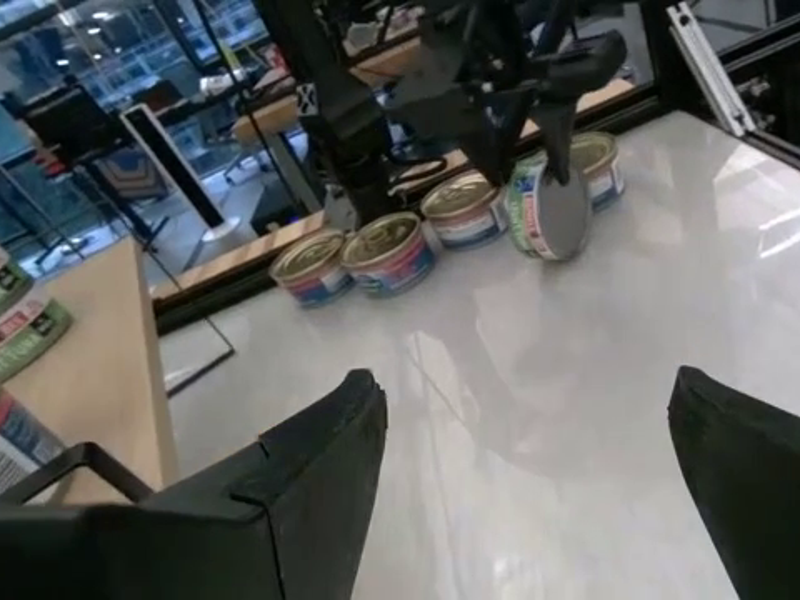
1. In the frame, are the jaws right or left of the green-labelled tin seen at (2,349)?
Right
2. In image coordinates, must the green-labelled tin seen at (2,349) move up or down to reach the gold-lidded tin seen at (462,209)?
Up
3. depth check: moving the gold-lidded tin seen at (462,209) to the green-labelled tin seen at (2,349), does it go closer to the camera or farther from it?
Closer
4. Should the gripper move to the right or to the left in order to line up with the gold-lidded tin seen at (462,209)?
Left
